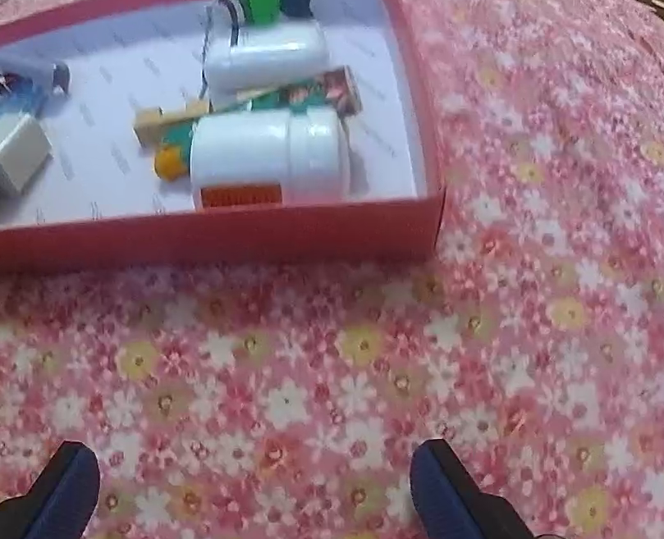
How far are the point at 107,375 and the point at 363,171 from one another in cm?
11.4

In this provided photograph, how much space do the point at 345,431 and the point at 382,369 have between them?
0.83 inches

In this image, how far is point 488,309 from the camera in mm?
152

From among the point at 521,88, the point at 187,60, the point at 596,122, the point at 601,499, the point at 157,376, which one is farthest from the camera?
the point at 187,60

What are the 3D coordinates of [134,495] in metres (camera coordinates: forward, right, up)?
(0.124, -0.054, -0.063)

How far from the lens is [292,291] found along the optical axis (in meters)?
0.159

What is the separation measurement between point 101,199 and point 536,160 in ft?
0.567

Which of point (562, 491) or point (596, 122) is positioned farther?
point (596, 122)

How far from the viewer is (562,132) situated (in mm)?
188

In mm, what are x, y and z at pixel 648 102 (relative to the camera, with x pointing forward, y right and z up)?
(218, 169, 90)

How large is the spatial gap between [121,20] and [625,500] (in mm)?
322

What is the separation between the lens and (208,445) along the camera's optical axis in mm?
133

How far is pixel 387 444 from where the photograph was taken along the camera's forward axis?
5.17 inches

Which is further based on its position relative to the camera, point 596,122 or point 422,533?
point 596,122

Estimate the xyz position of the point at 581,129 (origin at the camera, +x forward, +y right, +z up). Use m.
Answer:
(0.184, 0.103, 0.058)

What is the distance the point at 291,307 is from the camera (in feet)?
0.510

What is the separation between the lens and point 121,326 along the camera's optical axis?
0.501ft

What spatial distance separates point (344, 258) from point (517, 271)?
5.8cm

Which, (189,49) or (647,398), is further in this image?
(189,49)

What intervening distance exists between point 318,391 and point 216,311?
4.2cm

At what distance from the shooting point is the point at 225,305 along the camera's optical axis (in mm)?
157

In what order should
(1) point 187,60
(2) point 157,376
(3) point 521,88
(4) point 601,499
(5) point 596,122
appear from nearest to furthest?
(4) point 601,499 → (2) point 157,376 → (5) point 596,122 → (3) point 521,88 → (1) point 187,60

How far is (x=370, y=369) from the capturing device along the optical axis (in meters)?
0.144
